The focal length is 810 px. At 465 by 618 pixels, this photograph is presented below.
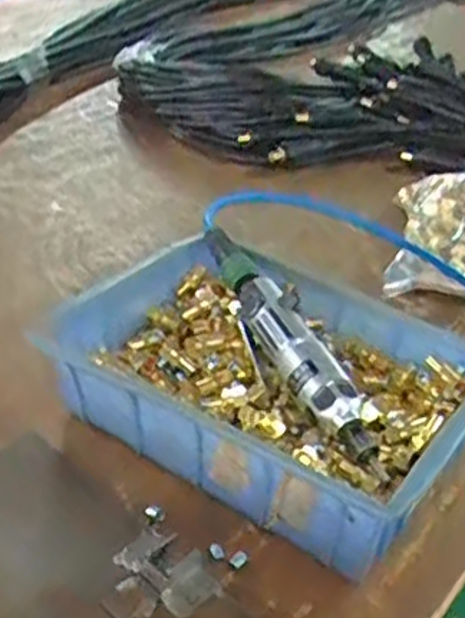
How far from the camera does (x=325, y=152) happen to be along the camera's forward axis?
101.3 cm

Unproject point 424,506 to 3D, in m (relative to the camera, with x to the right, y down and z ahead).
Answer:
(0.145, 0.149, 0.597)

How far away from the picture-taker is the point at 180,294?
708 mm

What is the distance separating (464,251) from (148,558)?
0.511 meters

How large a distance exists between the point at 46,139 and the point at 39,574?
2.240ft

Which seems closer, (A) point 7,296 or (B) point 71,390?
(B) point 71,390

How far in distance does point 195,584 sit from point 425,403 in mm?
236

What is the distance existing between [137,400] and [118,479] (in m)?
0.066

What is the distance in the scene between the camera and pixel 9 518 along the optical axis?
1.717 ft

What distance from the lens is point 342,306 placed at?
0.664 m

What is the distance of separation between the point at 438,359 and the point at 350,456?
0.416 feet

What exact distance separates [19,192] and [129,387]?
0.449 meters

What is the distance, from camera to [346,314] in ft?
2.184

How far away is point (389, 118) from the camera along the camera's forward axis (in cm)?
107.2

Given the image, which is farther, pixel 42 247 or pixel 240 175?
pixel 240 175

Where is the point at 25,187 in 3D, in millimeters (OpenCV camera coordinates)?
(-232, -135, 940)

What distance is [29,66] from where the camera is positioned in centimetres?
114.6

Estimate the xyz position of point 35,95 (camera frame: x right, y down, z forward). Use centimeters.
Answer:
(-26.9, -29.0, 115.8)

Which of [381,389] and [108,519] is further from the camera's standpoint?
[381,389]

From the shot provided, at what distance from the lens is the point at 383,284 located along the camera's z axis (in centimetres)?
84.2

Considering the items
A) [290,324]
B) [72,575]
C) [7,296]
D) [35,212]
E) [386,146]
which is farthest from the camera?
[386,146]

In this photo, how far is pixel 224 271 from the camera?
69.1cm

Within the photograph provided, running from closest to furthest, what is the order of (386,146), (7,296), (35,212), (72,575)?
1. (72,575)
2. (7,296)
3. (35,212)
4. (386,146)
